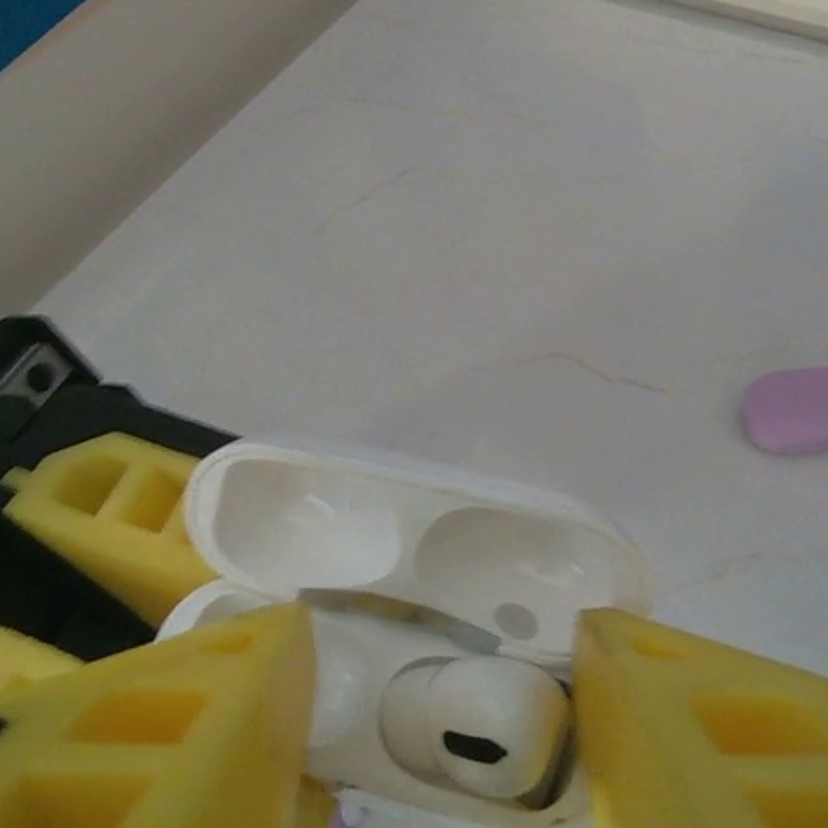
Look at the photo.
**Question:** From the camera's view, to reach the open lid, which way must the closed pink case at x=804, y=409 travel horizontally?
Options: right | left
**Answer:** left

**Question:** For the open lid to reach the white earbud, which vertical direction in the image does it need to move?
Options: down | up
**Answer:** down

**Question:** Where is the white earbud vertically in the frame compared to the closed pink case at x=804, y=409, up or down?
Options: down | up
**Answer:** down

